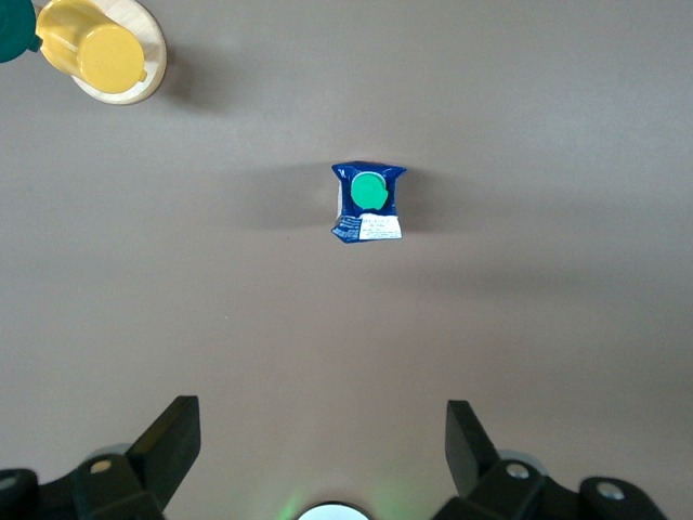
Q1. What's the minimum gripper opening that fits around the green cap @ (369, 194), in millimetres? Reply in plain English.
A1. The real width of the green cap @ (369, 194) is roughly 32 millimeters.

Q2. Along the viewing direction, how far away is the green cap @ (369, 194), in millimetres? Reply in plain English.
A2. The range from the camera to the green cap @ (369, 194) is 373 millimeters.

